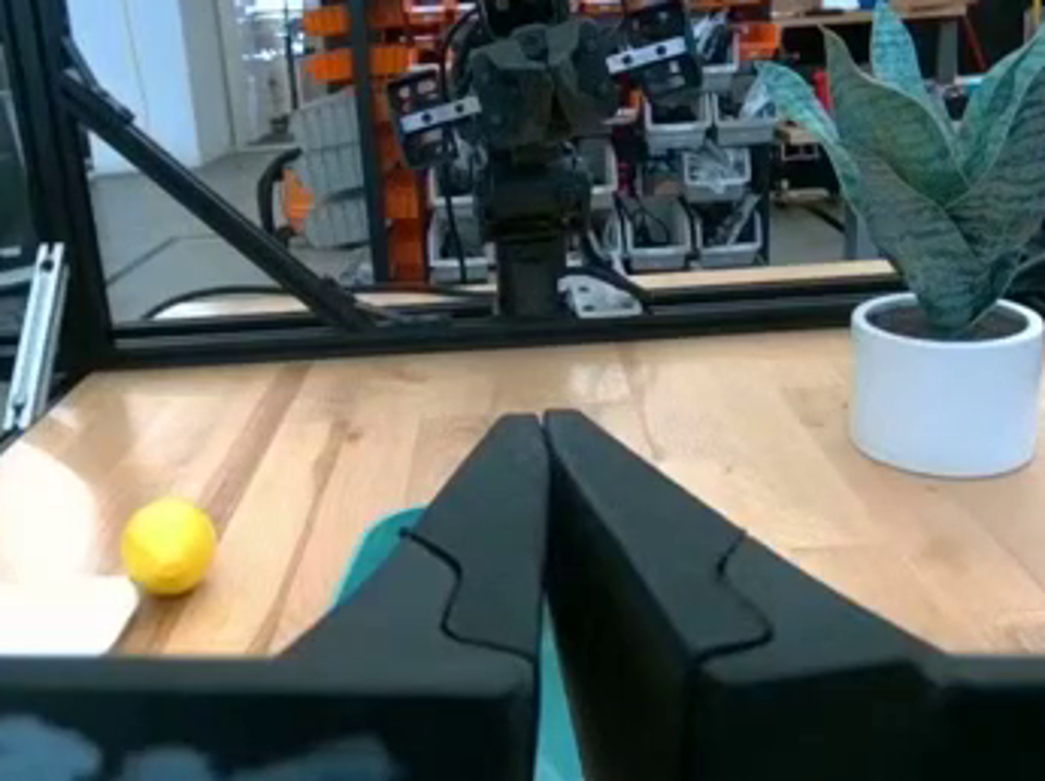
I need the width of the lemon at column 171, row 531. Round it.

The physical width of the lemon at column 171, row 531 comes out to 4 cm.

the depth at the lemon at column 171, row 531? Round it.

The lemon at column 171, row 531 lies at roughly 45 cm from the camera.

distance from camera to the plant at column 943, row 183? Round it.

The plant at column 943, row 183 has a depth from the camera of 47 cm.

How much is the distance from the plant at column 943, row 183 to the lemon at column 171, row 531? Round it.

The direct distance between the plant at column 943, row 183 and the lemon at column 171, row 531 works out to 40 cm.

